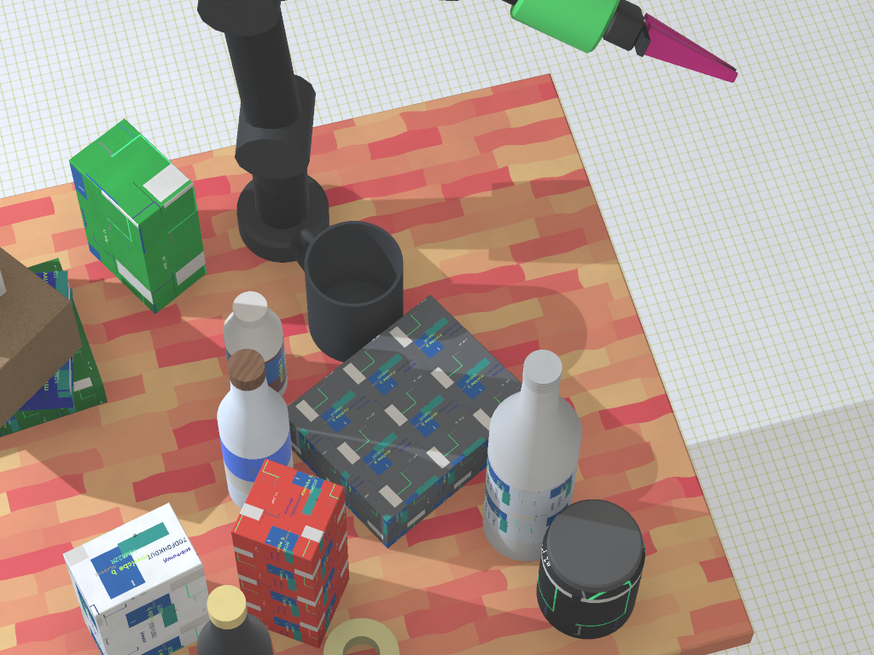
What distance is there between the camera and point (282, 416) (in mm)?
1995

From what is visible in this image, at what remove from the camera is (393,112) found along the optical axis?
7.600 ft

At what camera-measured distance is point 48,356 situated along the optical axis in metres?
2.066

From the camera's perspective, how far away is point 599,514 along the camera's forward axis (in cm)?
198.9

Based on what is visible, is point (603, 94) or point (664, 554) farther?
point (603, 94)

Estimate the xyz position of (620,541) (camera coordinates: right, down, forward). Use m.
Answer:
(0.152, 0.178, 1.978)

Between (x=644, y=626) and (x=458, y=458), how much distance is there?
0.715 ft

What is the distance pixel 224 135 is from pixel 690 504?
3.899ft

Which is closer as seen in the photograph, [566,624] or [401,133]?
[566,624]

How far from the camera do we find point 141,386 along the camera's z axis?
7.125 feet

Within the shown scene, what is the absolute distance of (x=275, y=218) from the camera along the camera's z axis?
2196 millimetres

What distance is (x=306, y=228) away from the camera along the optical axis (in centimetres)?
221.3

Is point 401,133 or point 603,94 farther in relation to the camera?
point 603,94

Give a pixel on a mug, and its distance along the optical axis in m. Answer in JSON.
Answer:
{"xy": [350, 278], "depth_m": 2.217}

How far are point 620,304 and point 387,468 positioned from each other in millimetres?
298

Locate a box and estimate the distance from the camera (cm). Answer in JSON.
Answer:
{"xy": [141, 586], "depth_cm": 191.5}

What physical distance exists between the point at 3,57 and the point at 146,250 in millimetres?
1149

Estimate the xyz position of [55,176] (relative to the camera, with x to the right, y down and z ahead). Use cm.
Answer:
(-49.5, -19.5, 308.3)

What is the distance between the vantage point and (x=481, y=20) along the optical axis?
3.209 meters
